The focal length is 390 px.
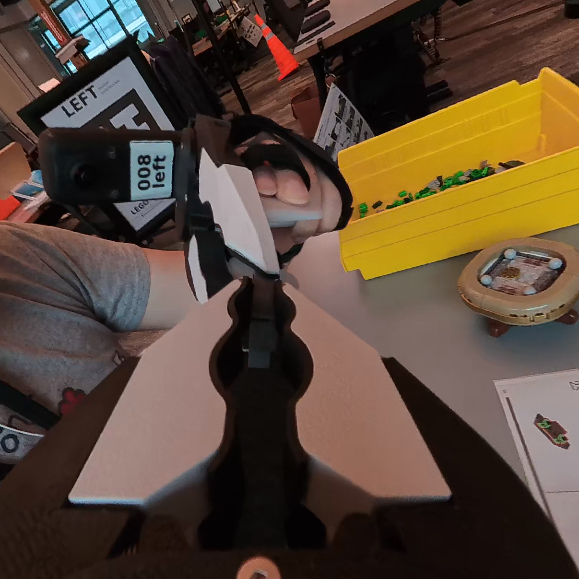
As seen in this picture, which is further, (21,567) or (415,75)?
(415,75)

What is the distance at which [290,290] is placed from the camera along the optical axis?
124 millimetres

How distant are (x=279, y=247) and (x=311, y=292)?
1.002 ft

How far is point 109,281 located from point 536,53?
2995mm

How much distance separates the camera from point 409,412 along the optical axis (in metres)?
0.080

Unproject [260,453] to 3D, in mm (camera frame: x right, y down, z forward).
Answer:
(-30, 166, 376)

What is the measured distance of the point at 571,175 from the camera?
1.363 feet

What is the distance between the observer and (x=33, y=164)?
356.2 centimetres

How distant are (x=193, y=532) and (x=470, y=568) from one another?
0.047 m

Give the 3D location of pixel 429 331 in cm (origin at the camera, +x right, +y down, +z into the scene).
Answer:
(15.2, 4.9, 43.2)

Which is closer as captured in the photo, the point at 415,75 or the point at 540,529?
the point at 540,529

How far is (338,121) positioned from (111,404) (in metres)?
1.655

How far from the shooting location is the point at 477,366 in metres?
0.378

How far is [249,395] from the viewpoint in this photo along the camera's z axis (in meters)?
0.439

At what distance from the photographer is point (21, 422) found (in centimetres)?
31.6

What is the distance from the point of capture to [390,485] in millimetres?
65

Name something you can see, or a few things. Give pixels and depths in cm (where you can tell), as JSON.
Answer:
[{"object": "table", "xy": [404, 326], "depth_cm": 45.0}, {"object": "yellow bin", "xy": [478, 172]}]
